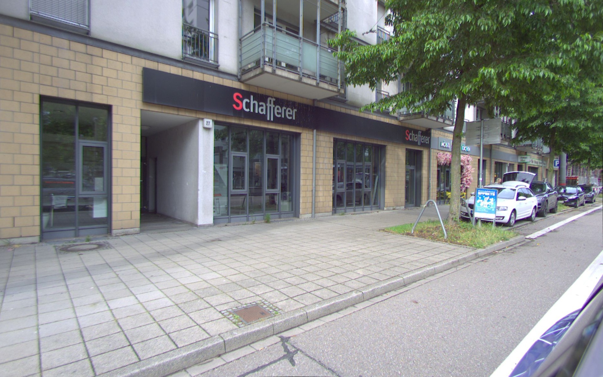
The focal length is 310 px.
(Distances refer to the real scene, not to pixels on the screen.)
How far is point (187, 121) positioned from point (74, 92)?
2.94m

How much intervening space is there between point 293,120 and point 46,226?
25.1 feet

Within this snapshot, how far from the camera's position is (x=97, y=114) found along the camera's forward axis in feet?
28.0

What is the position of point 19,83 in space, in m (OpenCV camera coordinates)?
(-5.52, -1.94, 6.20)

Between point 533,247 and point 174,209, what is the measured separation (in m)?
10.2

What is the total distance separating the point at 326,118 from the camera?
11630 millimetres

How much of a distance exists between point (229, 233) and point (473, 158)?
18.6 meters

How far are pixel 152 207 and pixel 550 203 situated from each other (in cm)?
1809

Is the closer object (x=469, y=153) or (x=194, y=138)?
(x=194, y=138)

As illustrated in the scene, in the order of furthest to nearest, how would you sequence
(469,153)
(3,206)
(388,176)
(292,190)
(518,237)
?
(469,153), (388,176), (292,190), (518,237), (3,206)

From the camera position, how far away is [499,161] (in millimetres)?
25387

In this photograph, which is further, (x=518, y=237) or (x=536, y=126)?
(x=536, y=126)

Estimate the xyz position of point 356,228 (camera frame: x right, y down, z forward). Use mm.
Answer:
(1708, 1223, 8989)

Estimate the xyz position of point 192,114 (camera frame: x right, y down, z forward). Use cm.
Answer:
(-285, -185, 849)

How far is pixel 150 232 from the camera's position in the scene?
25.7 feet

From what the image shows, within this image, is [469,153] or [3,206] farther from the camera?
[469,153]

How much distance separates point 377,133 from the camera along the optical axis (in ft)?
44.8

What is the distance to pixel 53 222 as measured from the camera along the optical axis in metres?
8.46

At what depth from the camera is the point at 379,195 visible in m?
14.9

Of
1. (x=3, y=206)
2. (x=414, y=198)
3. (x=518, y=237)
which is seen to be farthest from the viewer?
(x=414, y=198)

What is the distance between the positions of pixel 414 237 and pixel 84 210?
9.04 meters

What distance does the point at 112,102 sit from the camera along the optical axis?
7262 millimetres

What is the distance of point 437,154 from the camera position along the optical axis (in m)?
17.7
